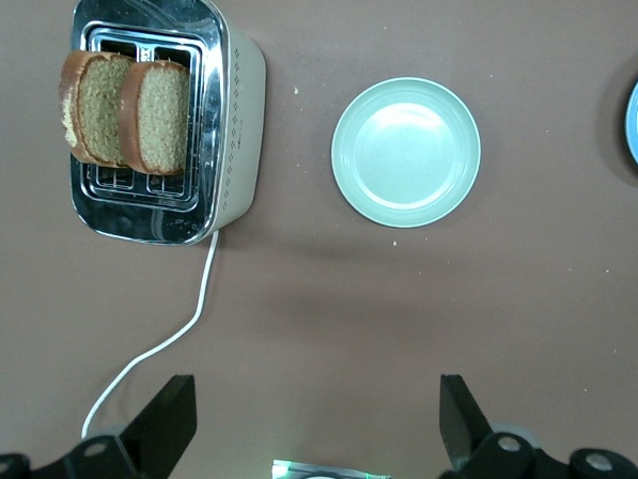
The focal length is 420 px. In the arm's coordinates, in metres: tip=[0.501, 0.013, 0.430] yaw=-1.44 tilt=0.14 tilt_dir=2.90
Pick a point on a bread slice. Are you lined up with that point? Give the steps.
Bread slice: at (155, 89)
Going straight down, the gripper lands at: (353, 206)
Offset right in the image ≈ -0.169 m
Offset up in the image ≈ 0.141 m
Image right, in the arm's axes = (cos(yaw), sin(yaw)) = (cos(-1.44), sin(-1.44)) = (0.130, -0.991)
Image up, in the arm's axes = (-sin(yaw), cos(yaw)) = (0.991, 0.130)
Move = offset right × image right + offset up × image up = -0.169 × (0.130, -0.991) + 0.141 × (0.991, 0.130) = (0.118, 0.186) m
Target = tip + move = (0.501, 0.013) + (0.118, 0.186) = (0.619, 0.199) m
Distance to move = √(0.118² + 0.186²) = 0.220 m
Lined up (within 0.02 m)? 0.220 ≥ 0.02, so no
